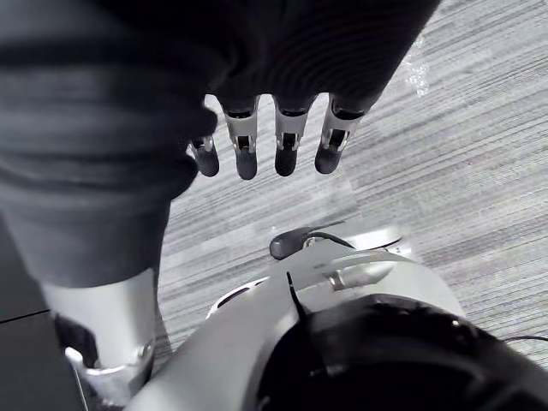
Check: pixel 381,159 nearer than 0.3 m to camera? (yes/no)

No

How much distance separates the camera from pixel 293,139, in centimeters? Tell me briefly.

Pixel 293,139 sits 16.2 cm from the camera.

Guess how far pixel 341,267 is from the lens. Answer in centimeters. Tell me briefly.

Pixel 341,267 has a depth from the camera of 15.9 cm.

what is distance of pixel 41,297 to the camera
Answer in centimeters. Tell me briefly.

The distance from the camera to pixel 41,297 is 44.4 cm.

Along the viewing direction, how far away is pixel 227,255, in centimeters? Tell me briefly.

Pixel 227,255 has a depth from the camera of 63.9 cm.

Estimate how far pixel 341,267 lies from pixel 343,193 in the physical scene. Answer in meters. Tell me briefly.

Pixel 343,193 and pixel 341,267 sit about 0.428 m from each other.

